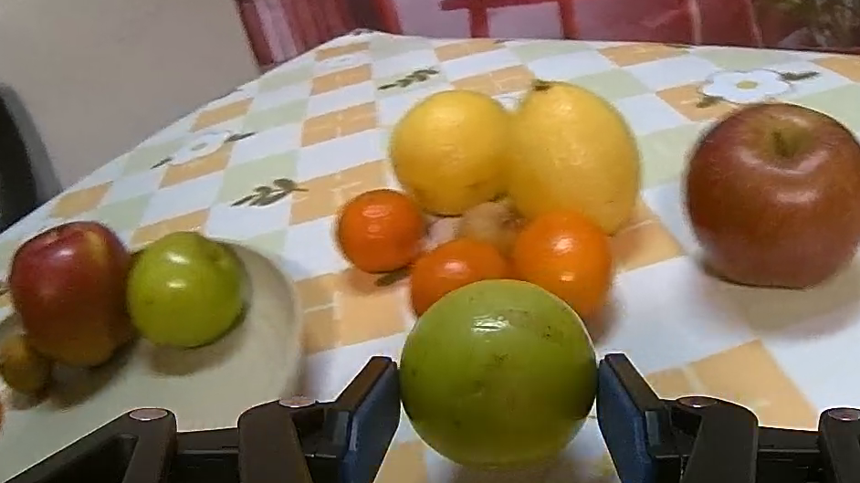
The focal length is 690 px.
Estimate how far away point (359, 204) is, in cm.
27.6
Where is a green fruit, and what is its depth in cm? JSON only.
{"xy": [498, 373], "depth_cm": 12.9}
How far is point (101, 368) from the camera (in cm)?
25.4
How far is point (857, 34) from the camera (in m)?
0.98
